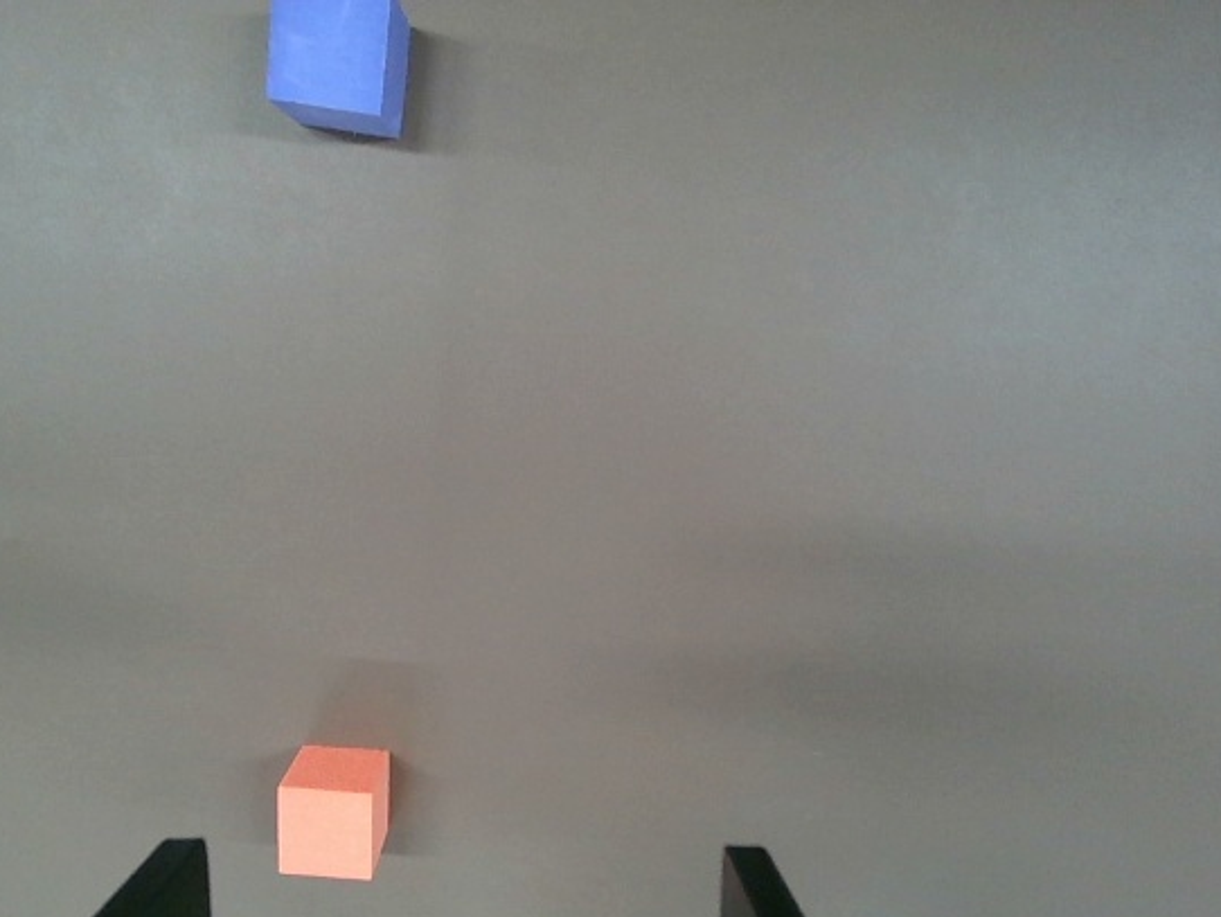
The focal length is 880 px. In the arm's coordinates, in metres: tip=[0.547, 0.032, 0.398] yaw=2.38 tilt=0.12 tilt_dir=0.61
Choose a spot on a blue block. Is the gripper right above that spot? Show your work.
Blue block: at (336, 50)
Going straight down, the gripper lands at: (520, 494)
Gap right in the image ≈ -0.088 m
Gap up in the image ≈ 0.240 m
Image right, in the arm's axes = (cos(yaw), sin(yaw)) = (cos(2.38), sin(2.38)) = (-0.724, 0.690)
Image up, in the arm's axes = (-sin(yaw), cos(yaw)) = (-0.690, -0.724)
Move = gap right × image right + gap up × image up = -0.088 × (-0.724, 0.690) + 0.240 × (-0.690, -0.724) = (-0.102, -0.234) m
New position = tip + move = (0.547, 0.032) + (-0.102, -0.234) = (0.445, -0.202) m
Distance to move = √((-0.102)² + (-0.234)²) = 0.255 m
Lined up (within 0.02 m)? 0.255 ≥ 0.02, so no
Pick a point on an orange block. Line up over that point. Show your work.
Orange block: at (332, 798)
Going straight down, the gripper lands at: (520, 494)
Gap right in the image ≈ -0.122 m
Gap up in the image ≈ -0.182 m
Image right, in the arm's axes = (cos(yaw), sin(yaw)) = (cos(2.38), sin(2.38)) = (-0.724, 0.690)
Image up, in the arm's axes = (-sin(yaw), cos(yaw)) = (-0.690, -0.724)
Move = gap right × image right + gap up × image up = -0.122 × (-0.724, 0.690) + (-0.182) × (-0.690, -0.724) = (0.214, 0.048) m
New position = tip + move = (0.547, 0.032) + (0.214, 0.048) = (0.761, 0.080) m
Distance to move = √(0.214² + 0.048²) = 0.219 m
Lined up to begin with (within 0.02 m)? 0.219 ≥ 0.02, so no
